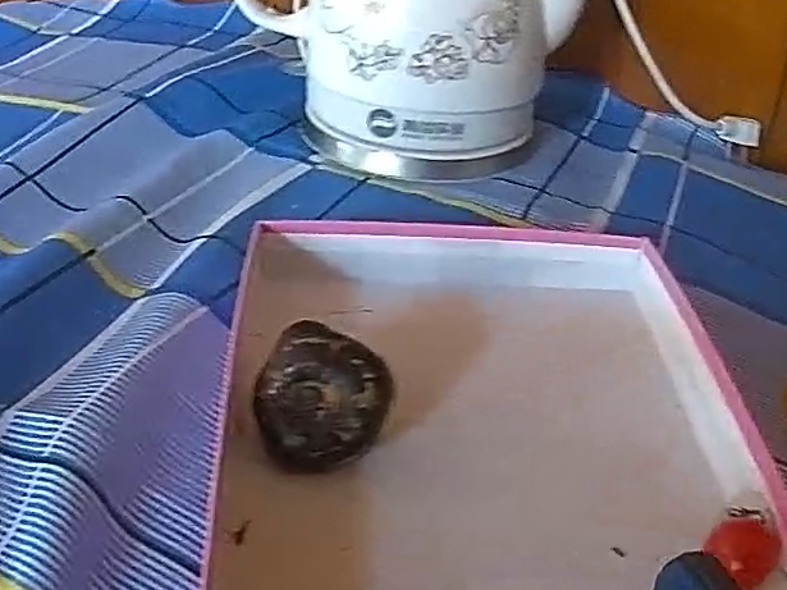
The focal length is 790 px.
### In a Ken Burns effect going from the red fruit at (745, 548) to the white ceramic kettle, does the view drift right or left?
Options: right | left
left

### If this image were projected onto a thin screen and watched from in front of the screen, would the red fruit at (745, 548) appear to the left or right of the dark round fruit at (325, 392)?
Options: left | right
right

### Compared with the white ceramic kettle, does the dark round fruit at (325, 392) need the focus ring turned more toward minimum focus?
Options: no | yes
yes

